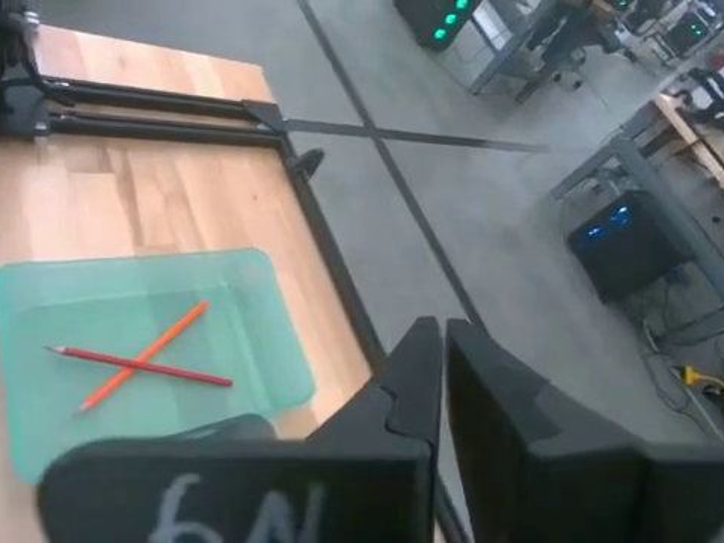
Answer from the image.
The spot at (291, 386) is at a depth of 56 centimeters.
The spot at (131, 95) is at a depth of 67 centimeters.
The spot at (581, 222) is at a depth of 341 centimeters.
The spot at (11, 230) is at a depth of 52 centimeters.
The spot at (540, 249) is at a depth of 299 centimeters.
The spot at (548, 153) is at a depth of 376 centimeters.
